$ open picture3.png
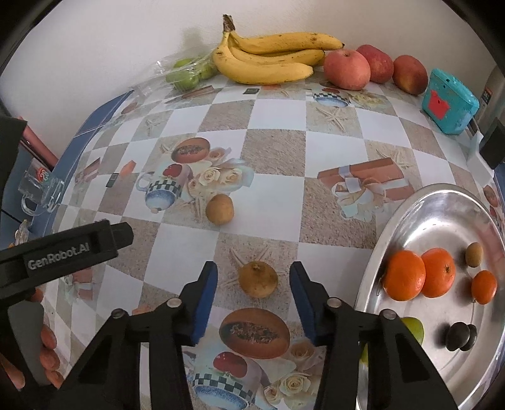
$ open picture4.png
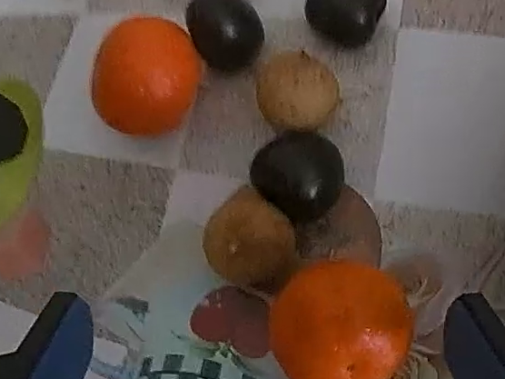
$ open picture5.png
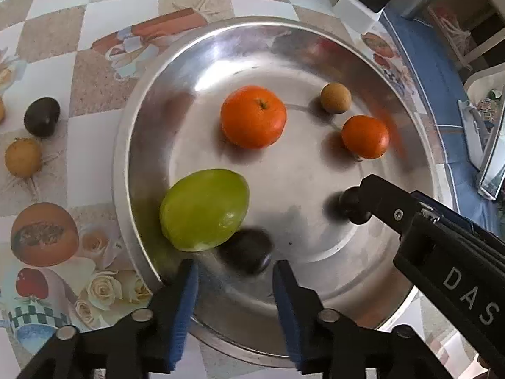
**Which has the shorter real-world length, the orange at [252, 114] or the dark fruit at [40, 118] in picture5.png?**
The dark fruit.

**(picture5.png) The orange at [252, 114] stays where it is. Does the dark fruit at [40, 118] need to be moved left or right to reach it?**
Right.

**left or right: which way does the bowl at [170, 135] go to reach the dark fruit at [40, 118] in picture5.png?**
Left.

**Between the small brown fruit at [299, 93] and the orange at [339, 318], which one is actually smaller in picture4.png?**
The small brown fruit.

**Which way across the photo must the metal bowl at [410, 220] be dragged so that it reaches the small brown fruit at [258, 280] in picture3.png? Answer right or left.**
Left.

